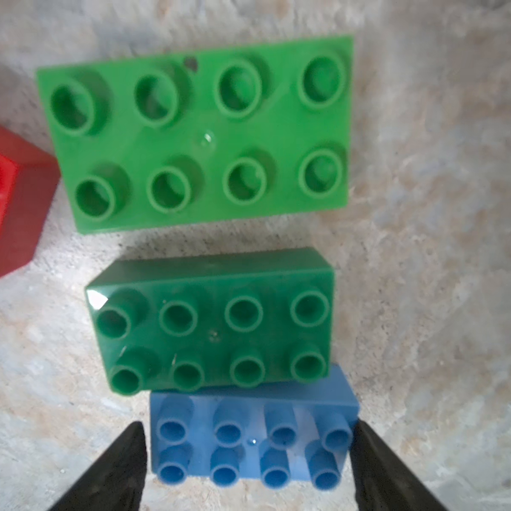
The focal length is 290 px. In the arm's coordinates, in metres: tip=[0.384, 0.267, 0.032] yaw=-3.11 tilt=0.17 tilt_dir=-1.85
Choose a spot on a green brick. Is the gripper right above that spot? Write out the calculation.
Green brick: pixel (211, 320)
Spot straight below the gripper: (246, 432)
Error right in the picture: about -0.010 m
Error up in the picture: about 0.041 m
Picture right, in the arm's axes = (cos(yaw), sin(yaw)) = (cos(-3.11), sin(-3.11)) = (-1.000, -0.032)
Picture up, in the arm's axes = (-sin(yaw), cos(yaw)) = (0.032, -1.000)
Move = error right * picture right + error up * picture up = -0.010 * (-1.000, -0.032) + 0.041 * (0.032, -1.000) = (0.011, -0.041) m
New position = tip + move = (0.384, 0.267) + (0.011, -0.041) = (0.395, 0.226) m
Length of the move = sqrt(0.011^2 + (-0.041)^2) = 0.042 m
Lined up (within 0.02 m)? 0.042 >= 0.02, so no
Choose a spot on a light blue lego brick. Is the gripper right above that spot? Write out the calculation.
Light blue lego brick: pixel (274, 432)
Spot straight below the gripper: (246, 432)
Error right in the picture: about 0.007 m
Error up in the picture: about 0.010 m
Picture right, in the arm's axes = (cos(yaw), sin(yaw)) = (cos(-3.11), sin(-3.11)) = (-1.000, -0.032)
Picture up, in the arm's axes = (-sin(yaw), cos(yaw)) = (0.032, -1.000)
Move = error right * picture right + error up * picture up = 0.007 * (-1.000, -0.032) + 0.010 * (0.032, -1.000) = (-0.007, -0.010) m
New position = tip + move = (0.384, 0.267) + (-0.007, -0.010) = (0.377, 0.257) m
Length of the move = sqrt((-0.007)^2 + (-0.010)^2) = 0.012 m
Lined up (within 0.02 m)? 0.012 < 0.02, so yes
